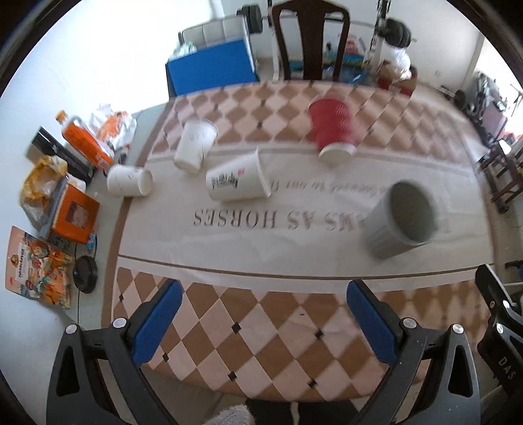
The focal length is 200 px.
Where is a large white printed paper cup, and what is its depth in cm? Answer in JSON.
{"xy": [237, 178], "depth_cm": 28.6}
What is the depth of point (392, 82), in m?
1.295
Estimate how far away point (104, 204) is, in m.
0.394
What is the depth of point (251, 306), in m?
0.278
